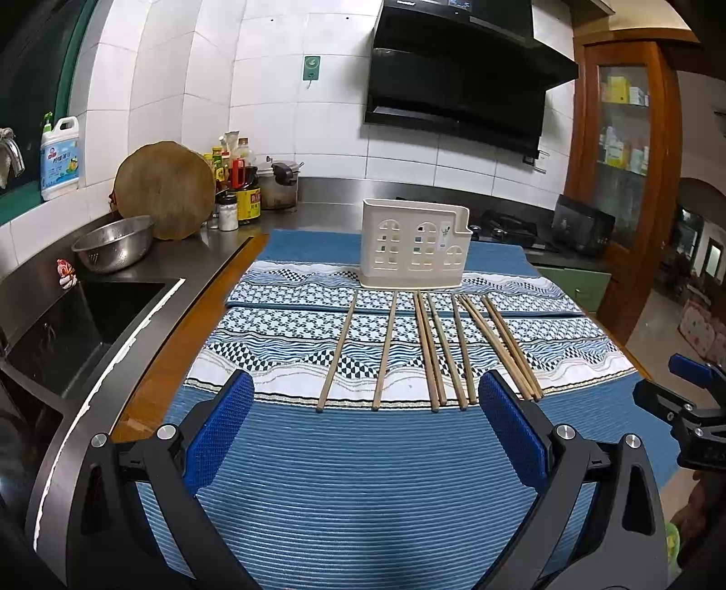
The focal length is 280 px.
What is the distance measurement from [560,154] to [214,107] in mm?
1756

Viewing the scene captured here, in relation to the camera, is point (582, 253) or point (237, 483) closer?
point (237, 483)

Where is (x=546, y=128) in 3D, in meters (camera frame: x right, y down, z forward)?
(0.992, -0.906, 1.095)

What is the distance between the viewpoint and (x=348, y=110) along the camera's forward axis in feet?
3.428

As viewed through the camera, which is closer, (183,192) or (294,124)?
(183,192)

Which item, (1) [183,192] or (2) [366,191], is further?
(2) [366,191]

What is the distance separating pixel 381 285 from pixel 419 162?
37.48 inches

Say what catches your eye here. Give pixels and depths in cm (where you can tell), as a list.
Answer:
- round wooden board (166, 189): 61.4 cm
- cream utensil holder (414, 245): 44.7 cm
- sink (82, 327)
- steel colander bowl (114, 243)
- blue patterned cloth (363, 454): 21.6 cm

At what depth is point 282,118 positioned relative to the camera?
1029 millimetres

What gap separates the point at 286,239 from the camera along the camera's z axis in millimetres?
644

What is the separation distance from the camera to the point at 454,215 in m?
0.432

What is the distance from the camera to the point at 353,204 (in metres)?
1.217

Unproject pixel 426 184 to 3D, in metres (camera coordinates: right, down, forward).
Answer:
(0.286, -0.518, 1.240)

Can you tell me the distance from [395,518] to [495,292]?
0.429 meters

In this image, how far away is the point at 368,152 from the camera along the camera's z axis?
1149 mm

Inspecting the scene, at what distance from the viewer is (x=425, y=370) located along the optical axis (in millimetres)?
313

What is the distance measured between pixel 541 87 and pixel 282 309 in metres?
1.545

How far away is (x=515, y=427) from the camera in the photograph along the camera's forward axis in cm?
7.5
